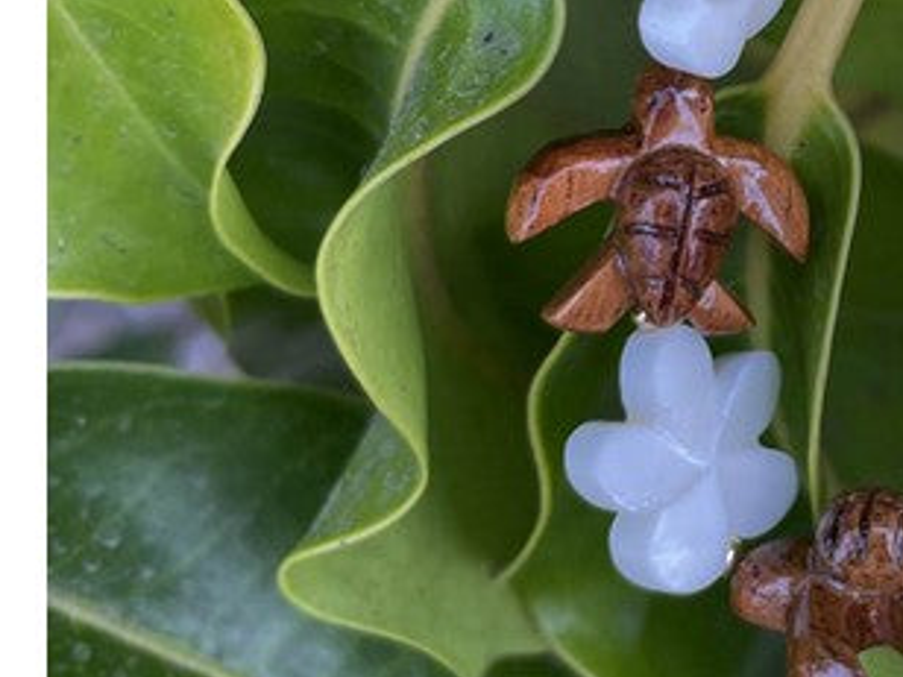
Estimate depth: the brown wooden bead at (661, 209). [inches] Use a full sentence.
In camera coordinates, the brown wooden bead at (661, 209) has a depth of 9.6 inches.

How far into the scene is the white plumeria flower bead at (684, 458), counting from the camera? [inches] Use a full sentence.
From the viewpoint of this photo, the white plumeria flower bead at (684, 458) is 9.7 inches away.

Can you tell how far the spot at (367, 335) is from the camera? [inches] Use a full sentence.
The depth of the spot at (367, 335) is 9.9 inches.

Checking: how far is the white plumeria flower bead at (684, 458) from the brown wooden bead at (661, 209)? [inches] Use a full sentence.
The vector from the white plumeria flower bead at (684, 458) to the brown wooden bead at (661, 209) has a length of 0.6 inches.

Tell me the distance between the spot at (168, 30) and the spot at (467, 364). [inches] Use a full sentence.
The segment joining the spot at (168, 30) and the spot at (467, 364) has a length of 1.5 inches.

